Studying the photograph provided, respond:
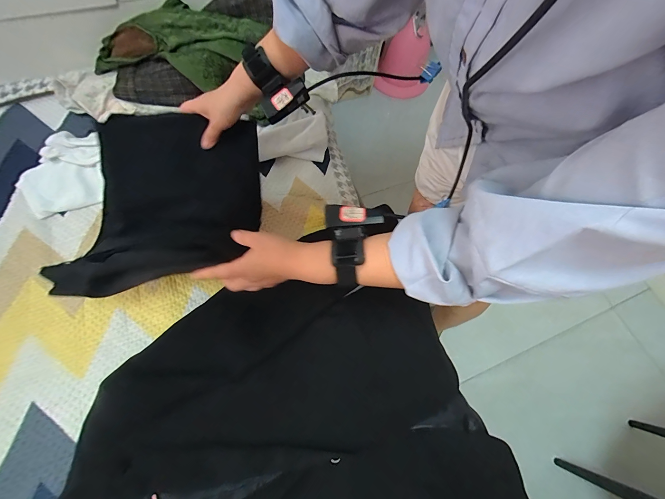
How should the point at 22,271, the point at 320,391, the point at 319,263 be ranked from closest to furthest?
the point at 319,263
the point at 320,391
the point at 22,271

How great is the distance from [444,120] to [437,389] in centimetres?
48.6

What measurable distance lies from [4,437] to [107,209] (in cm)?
41.3

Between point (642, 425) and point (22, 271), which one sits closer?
point (22, 271)

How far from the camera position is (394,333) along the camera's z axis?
1.884ft

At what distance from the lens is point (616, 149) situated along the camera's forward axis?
0.518ft

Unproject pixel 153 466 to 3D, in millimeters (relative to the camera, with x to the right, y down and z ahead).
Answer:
(-275, 333, 441)

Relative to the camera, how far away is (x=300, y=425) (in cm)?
49.8

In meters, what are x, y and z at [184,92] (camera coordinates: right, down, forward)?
(-0.343, -0.363, 0.666)

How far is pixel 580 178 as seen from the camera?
6.92 inches

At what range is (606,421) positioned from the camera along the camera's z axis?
3.454ft

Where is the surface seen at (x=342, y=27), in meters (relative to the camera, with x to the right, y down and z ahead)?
(0.013, -0.276, 0.357)

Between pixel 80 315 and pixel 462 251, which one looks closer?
pixel 462 251

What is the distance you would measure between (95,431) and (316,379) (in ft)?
1.151

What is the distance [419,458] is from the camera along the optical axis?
47.4 cm

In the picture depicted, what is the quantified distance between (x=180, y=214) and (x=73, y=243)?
0.338 metres

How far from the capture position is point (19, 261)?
23.50 inches

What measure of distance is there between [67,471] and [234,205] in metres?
0.510

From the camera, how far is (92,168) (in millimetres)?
618

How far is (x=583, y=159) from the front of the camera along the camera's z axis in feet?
0.588

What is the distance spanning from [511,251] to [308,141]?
59.2 cm

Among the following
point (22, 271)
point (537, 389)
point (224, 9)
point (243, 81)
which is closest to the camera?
point (243, 81)
